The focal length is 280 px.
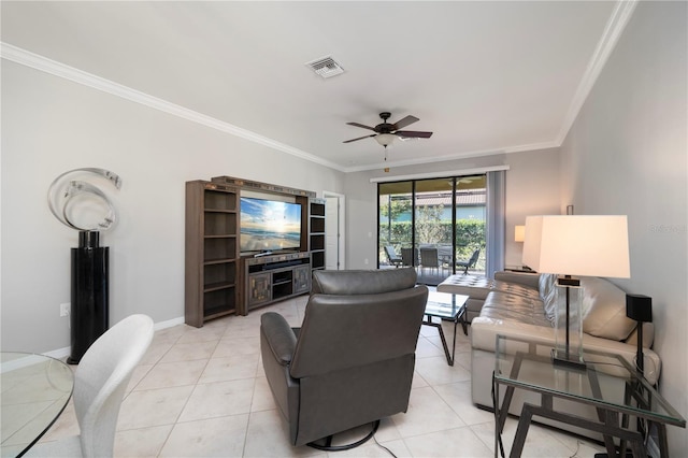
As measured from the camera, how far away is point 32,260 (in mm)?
2426

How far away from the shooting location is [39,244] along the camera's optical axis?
2.46 m

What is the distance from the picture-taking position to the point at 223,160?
4.01m

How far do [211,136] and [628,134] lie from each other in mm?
4244

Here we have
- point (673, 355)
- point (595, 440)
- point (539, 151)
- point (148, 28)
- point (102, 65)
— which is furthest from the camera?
point (539, 151)

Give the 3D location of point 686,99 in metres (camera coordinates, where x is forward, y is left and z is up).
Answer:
(1.27, -1.54, 0.58)

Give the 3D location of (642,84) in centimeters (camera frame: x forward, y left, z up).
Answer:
(170, -180, 87)

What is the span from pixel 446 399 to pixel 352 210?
200 inches

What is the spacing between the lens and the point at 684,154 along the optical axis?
1.29m

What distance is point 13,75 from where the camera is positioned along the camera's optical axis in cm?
234

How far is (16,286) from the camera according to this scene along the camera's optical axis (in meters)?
2.35

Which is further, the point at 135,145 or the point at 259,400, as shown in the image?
the point at 135,145

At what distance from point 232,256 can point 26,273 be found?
75.8 inches

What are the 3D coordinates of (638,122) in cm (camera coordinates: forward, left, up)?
(176, -183, 67)

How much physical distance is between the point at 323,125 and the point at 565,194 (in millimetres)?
3732

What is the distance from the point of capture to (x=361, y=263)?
21.9 ft

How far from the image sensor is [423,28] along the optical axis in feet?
6.84

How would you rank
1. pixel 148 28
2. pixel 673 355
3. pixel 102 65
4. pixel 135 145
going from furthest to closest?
pixel 135 145 > pixel 102 65 > pixel 148 28 > pixel 673 355

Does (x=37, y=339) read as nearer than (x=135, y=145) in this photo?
Yes

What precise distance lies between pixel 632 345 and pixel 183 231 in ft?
13.6

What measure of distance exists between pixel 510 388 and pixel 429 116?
3.21 meters

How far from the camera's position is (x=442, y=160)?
5.76 metres

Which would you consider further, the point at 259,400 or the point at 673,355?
the point at 259,400
